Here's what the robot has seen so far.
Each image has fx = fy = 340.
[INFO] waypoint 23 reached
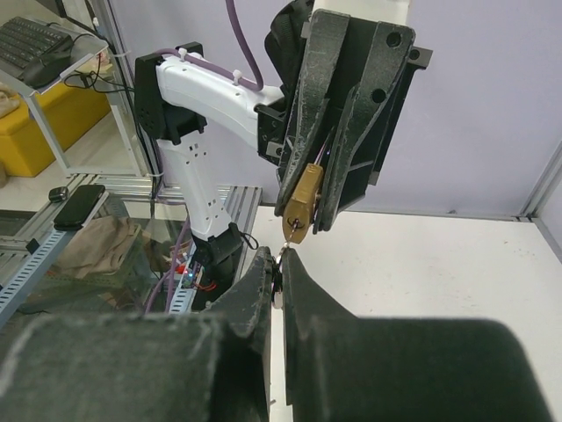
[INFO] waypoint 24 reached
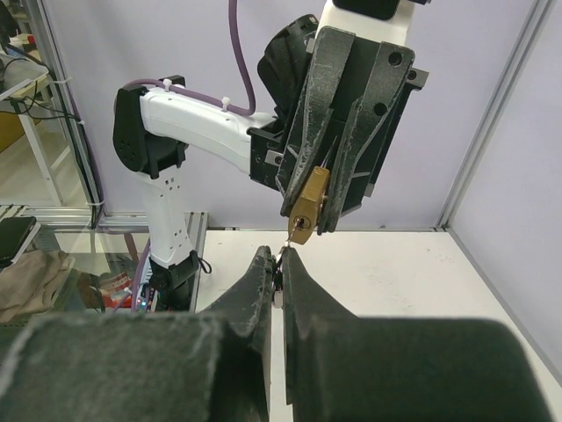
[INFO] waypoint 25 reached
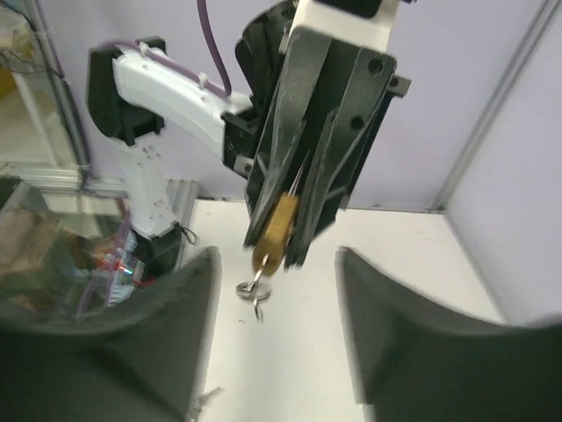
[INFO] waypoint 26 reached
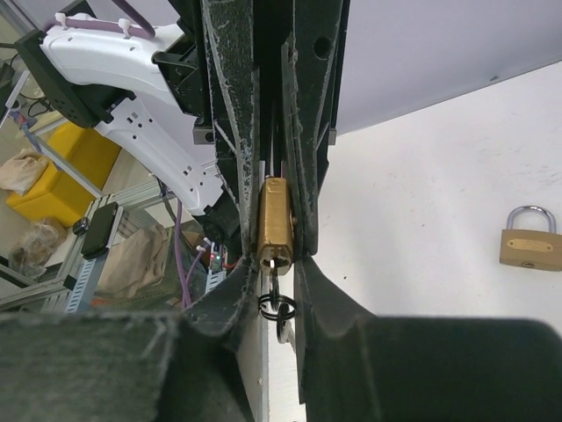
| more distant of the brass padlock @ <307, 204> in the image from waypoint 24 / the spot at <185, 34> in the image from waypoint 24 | spot at <185, 34> in the image from waypoint 24 |
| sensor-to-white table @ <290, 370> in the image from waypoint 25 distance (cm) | 60.2 |
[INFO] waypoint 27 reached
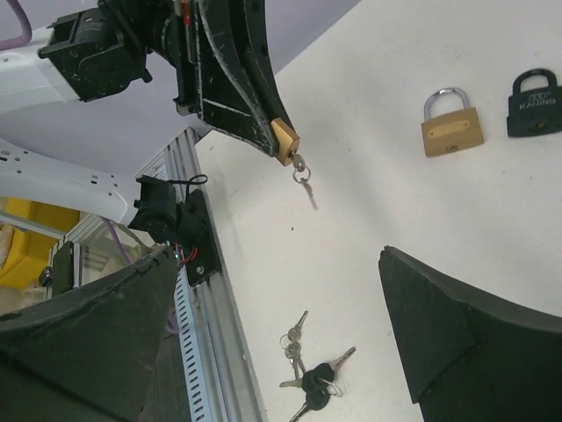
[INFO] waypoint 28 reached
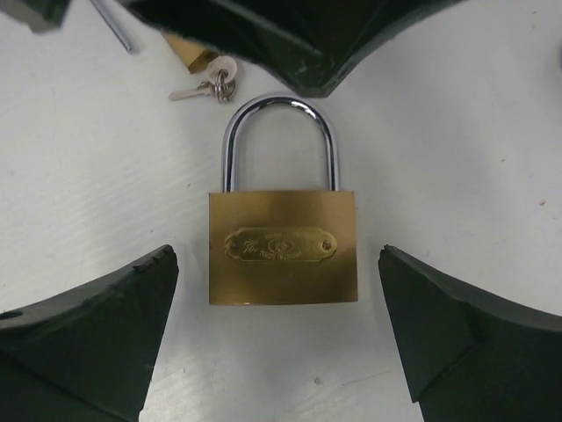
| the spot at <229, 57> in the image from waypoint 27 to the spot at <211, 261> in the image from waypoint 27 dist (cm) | 39.4 |
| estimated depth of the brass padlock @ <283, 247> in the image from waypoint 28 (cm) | 14.8 |
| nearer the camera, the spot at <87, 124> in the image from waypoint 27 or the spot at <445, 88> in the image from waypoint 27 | spot at <445, 88> in the image from waypoint 27 |
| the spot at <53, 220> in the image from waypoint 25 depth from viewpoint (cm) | 102.1 |
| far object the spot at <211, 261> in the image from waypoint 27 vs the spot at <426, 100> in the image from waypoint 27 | spot at <211, 261> in the image from waypoint 27 |
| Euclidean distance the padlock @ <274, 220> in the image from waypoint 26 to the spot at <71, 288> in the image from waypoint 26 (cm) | 86.2 |
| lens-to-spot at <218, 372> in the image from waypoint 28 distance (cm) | 15.8 |
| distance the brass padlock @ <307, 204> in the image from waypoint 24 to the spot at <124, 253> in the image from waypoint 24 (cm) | 93.4 |
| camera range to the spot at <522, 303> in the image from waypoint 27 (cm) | 33.0 |
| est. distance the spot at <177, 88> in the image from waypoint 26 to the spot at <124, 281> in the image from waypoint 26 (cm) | 84.5 |
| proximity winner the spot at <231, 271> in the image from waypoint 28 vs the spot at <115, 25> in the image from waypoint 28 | spot at <231, 271> in the image from waypoint 28 |
